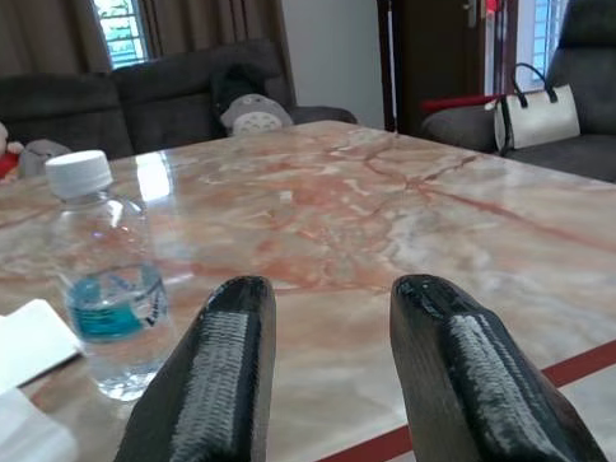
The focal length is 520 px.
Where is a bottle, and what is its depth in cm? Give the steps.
Location: (116, 301)
Endpoints: (61, 286), (153, 263)
Size in pixels = sqrt((153 - 61)^2 + (286 - 263)^2) = 95 px
True size: about 4.6 cm
Depth = focal length * true size / size in pixels = 520 * 4.6 / 95 = 25.2 cm
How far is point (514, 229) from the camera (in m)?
0.43
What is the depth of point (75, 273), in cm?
25.1
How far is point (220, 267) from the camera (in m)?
0.43
